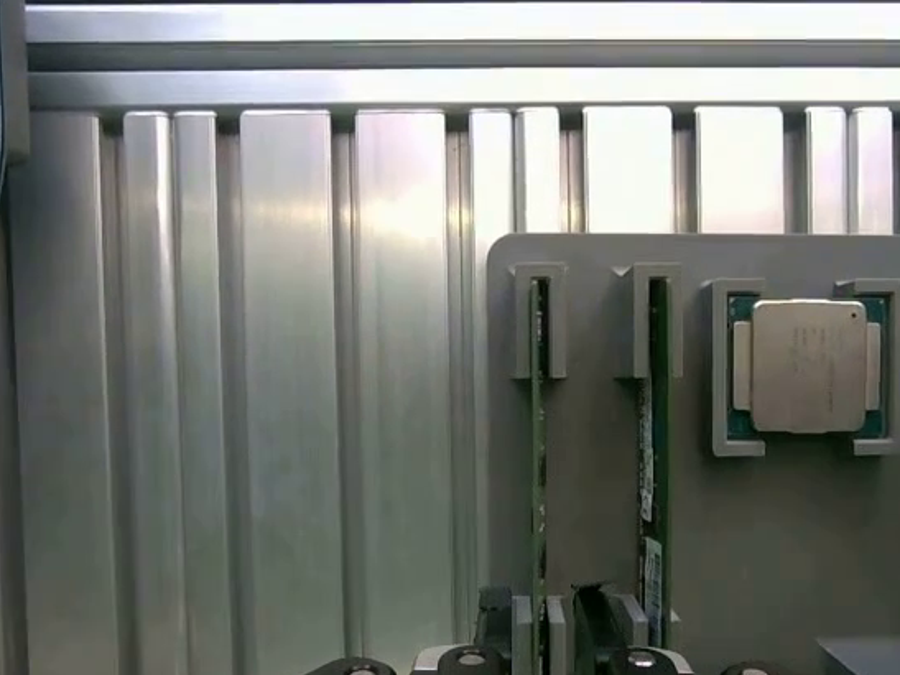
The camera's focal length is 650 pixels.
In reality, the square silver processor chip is 37mm wide.
